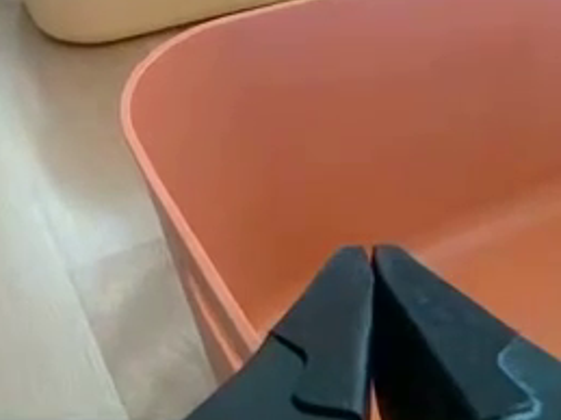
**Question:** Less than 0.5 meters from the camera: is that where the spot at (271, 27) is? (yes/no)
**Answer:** yes

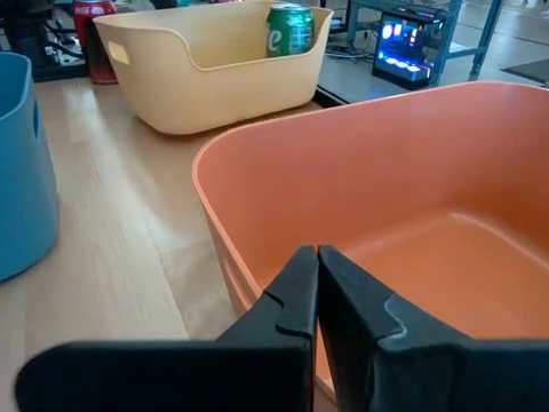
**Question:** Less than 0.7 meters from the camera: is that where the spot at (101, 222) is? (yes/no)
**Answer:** yes

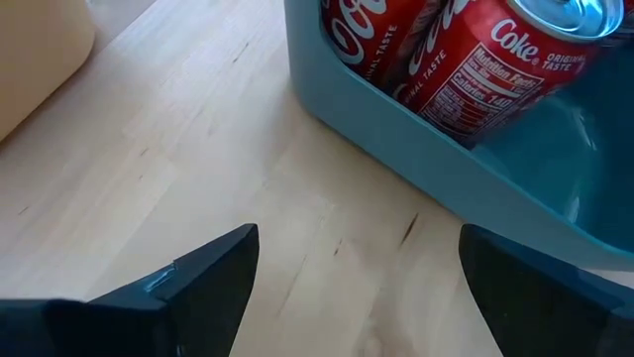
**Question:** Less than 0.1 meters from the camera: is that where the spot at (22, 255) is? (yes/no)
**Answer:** no

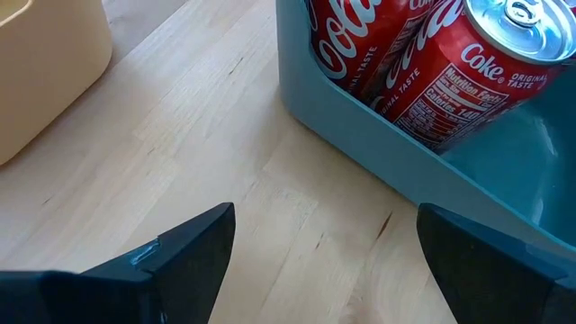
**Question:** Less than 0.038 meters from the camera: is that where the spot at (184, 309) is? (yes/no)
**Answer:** no

